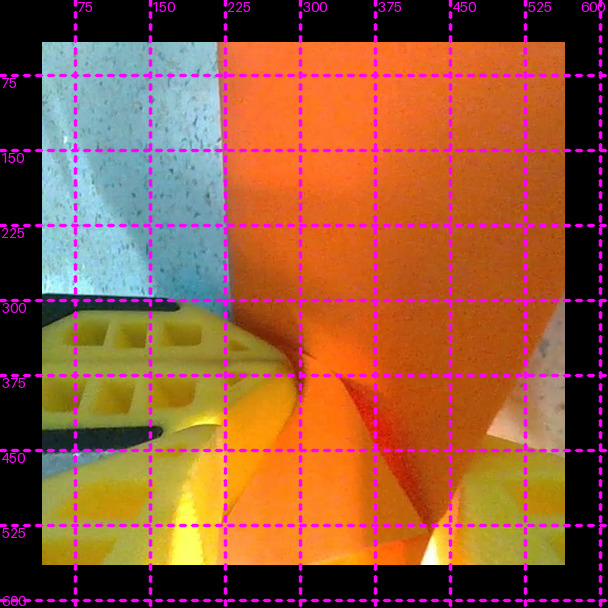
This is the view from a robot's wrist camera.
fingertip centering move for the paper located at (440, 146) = 0.02 m to the right, 0.05 m up.
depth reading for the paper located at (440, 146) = 0.09 m.
